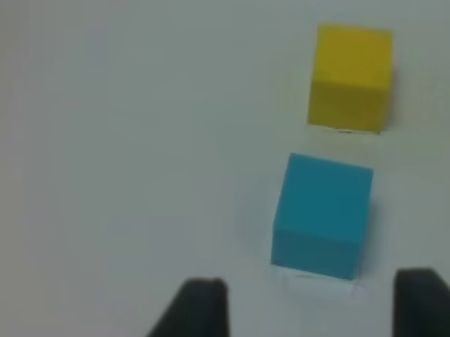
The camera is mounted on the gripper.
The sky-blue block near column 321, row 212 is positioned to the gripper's right.
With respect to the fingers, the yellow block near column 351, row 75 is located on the right.
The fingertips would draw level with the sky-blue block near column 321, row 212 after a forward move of 22 centimetres.
